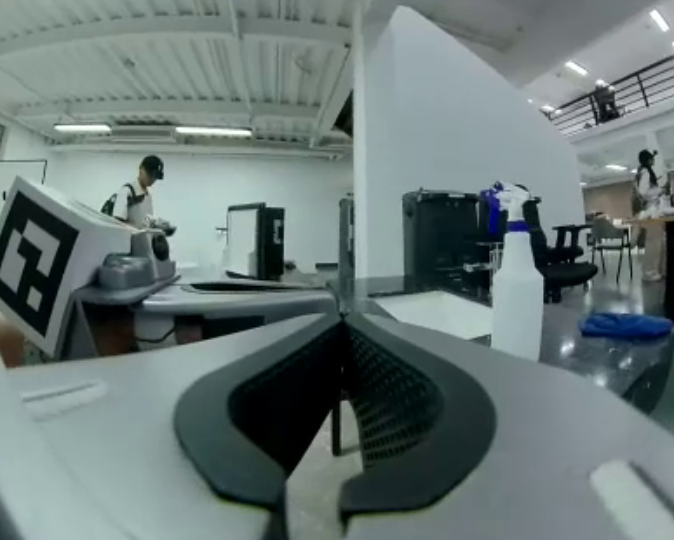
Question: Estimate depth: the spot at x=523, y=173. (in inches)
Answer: About 98.3 inches.

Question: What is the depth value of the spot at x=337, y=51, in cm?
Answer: About 190.8 centimetres.

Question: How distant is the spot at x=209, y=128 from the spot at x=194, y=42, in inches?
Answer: About 59.6 inches.

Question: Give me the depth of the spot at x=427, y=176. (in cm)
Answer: About 209.3 centimetres.

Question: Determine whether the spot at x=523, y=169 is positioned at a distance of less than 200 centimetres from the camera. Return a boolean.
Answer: False

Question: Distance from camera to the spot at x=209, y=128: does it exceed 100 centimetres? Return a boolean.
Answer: True

